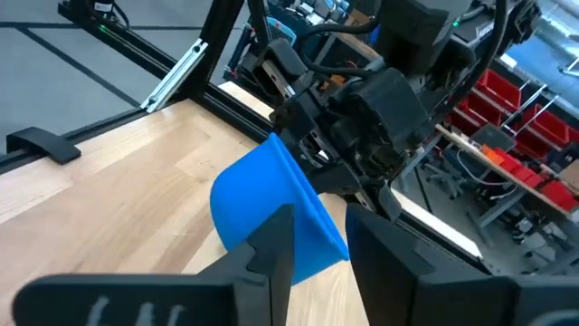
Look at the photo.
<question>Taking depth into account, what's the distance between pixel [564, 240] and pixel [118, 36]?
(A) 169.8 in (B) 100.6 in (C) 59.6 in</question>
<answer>A</answer>
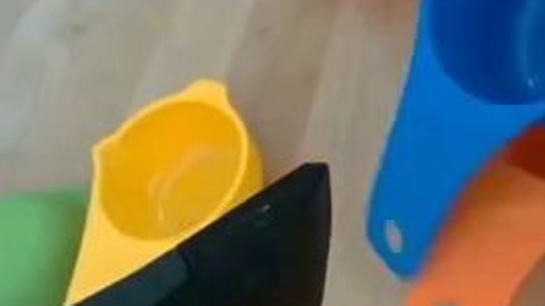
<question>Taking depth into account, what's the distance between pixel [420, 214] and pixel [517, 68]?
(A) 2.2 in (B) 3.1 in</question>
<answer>A</answer>
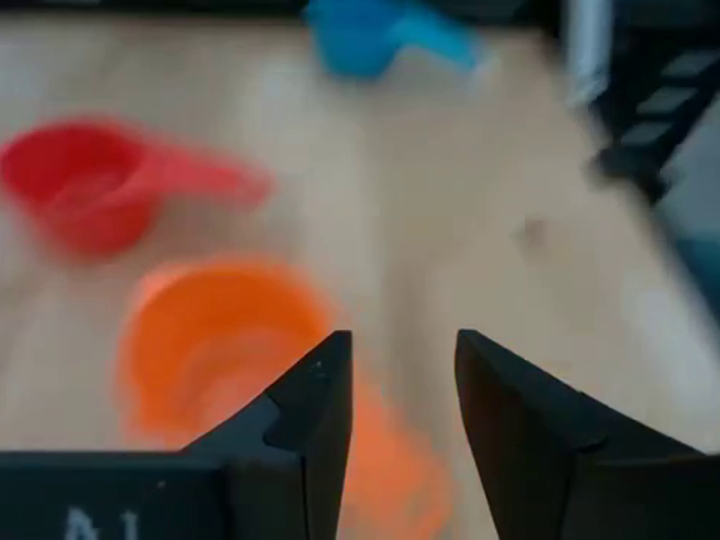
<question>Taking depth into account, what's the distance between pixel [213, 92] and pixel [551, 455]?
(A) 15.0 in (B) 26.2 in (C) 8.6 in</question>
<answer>A</answer>
